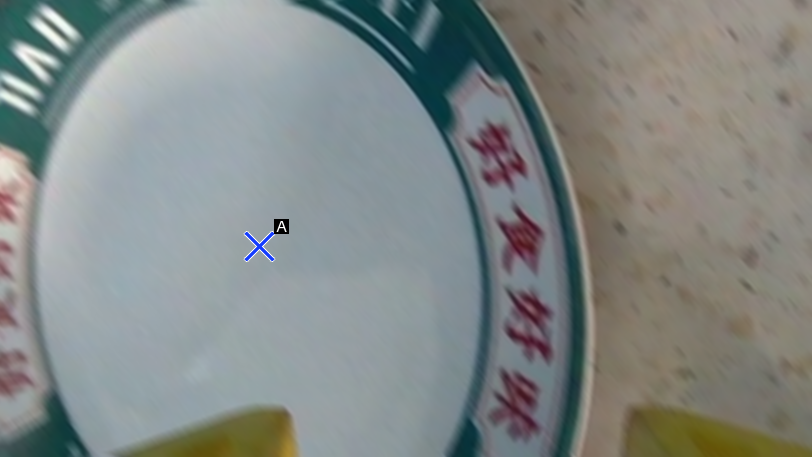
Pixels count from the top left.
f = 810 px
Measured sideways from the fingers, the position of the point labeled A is 4.6 centimetres to the left.
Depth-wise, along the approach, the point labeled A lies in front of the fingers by 9.2 centimetres.
